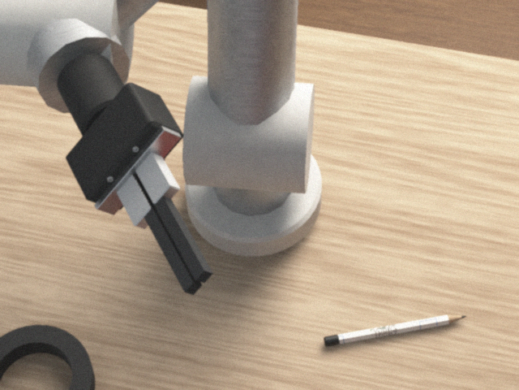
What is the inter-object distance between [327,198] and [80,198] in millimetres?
264

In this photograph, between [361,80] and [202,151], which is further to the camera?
[361,80]

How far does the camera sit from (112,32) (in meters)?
1.143

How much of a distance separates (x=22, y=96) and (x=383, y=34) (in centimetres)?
114.6

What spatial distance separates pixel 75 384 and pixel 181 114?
0.351 m

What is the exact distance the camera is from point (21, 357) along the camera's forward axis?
52.03 inches

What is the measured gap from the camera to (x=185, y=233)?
3.326 feet

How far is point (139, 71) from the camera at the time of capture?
4.971 ft

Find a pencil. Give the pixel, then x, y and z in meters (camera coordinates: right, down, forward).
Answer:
[390,330], at (0.130, 0.134, 1.317)

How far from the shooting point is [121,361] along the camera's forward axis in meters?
1.318

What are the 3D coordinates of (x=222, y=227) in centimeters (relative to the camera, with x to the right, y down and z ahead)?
(-3.8, 3.4, 135.7)

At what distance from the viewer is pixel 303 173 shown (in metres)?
1.270

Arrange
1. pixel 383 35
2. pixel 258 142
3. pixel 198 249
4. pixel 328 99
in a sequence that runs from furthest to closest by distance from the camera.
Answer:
1. pixel 383 35
2. pixel 328 99
3. pixel 258 142
4. pixel 198 249

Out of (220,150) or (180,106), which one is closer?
(220,150)

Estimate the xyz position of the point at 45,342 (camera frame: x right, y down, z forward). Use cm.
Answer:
(-21.1, 14.5, 130.4)

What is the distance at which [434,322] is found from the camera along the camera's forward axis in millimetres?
1321

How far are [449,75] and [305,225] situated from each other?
0.269 metres

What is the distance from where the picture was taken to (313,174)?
4.560 ft
